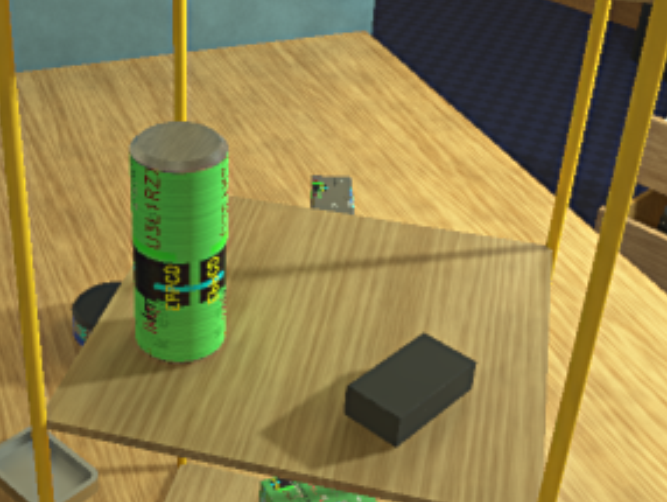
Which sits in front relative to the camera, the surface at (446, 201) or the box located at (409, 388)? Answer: box located at (409, 388)
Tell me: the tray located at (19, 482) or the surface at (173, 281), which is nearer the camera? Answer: surface at (173, 281)
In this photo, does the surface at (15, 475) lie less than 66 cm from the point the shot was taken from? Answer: nope
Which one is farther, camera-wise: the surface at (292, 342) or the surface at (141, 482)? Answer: surface at (141, 482)
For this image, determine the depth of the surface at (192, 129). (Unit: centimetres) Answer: 59.0
